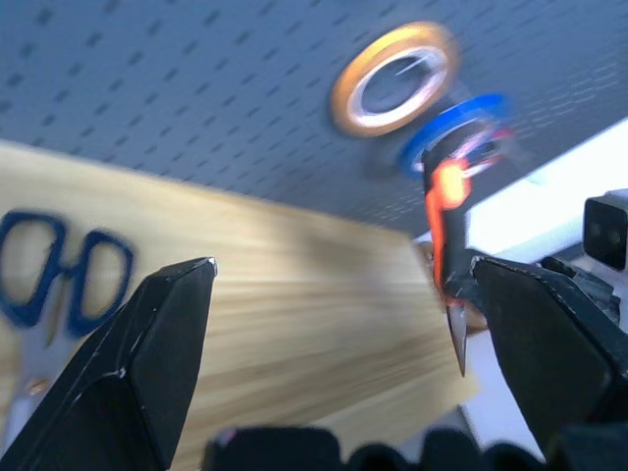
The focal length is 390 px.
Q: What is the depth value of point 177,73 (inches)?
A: roughly 9.8 inches
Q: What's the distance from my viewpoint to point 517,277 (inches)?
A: roughly 3.4 inches
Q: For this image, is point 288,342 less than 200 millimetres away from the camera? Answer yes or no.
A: no
